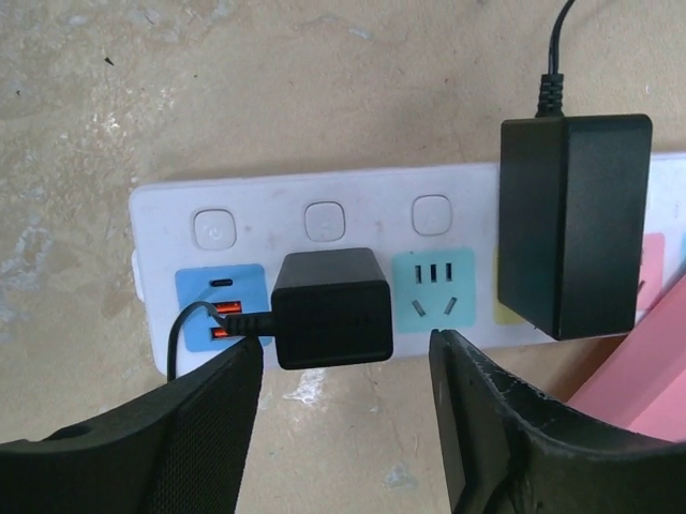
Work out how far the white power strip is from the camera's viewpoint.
0.180 meters.
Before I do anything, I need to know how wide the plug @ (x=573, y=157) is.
0.051 meters.
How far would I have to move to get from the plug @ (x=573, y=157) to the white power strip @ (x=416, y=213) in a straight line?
0.063 meters.
